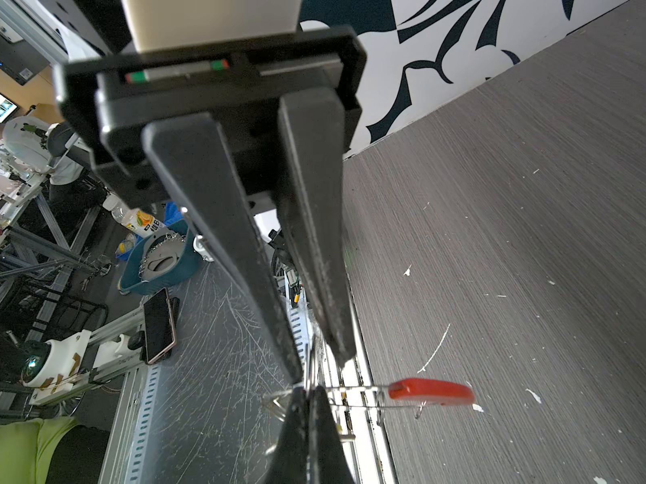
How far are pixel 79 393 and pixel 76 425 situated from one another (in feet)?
0.297

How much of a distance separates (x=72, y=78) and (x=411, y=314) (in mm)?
427

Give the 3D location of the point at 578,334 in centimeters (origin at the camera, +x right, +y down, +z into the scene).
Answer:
(29.3, 10.1, 33.0)

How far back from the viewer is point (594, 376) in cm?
30.8

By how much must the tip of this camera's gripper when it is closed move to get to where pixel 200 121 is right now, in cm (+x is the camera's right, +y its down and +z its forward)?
(-2.9, -8.4, -1.6)

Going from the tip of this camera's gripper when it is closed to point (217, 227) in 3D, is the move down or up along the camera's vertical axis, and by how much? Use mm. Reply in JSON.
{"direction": "up", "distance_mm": 55}

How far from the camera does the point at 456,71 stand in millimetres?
636

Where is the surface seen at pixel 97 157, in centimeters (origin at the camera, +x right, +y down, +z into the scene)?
(-7.7, -2.7, 8.9)

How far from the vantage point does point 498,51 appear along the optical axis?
620mm

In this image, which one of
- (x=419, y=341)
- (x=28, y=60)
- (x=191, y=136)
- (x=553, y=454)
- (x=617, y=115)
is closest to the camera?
(x=191, y=136)

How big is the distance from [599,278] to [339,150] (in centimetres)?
42.4

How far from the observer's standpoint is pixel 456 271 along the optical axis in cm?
42.4

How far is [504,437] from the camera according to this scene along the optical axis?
1.023 ft

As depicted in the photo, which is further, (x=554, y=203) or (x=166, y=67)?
(x=554, y=203)

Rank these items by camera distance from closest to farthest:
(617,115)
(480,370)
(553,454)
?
(553,454) < (480,370) < (617,115)

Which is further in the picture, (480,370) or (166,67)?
(480,370)

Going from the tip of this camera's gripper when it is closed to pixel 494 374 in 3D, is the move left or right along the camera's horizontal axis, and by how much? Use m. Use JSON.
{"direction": "right", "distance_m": 0.215}

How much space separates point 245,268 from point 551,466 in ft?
1.276

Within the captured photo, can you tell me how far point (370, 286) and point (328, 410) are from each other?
40.1cm

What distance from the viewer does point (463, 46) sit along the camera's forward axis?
60.1 centimetres

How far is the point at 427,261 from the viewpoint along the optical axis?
17.73 inches

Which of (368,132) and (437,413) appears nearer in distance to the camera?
(437,413)

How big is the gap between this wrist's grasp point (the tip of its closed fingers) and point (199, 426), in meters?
0.506

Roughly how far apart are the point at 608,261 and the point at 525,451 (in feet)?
0.769

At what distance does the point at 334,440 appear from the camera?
6.8 centimetres

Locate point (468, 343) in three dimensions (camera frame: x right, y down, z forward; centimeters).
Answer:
(19.1, 12.7, 37.0)

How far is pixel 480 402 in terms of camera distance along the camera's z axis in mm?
335
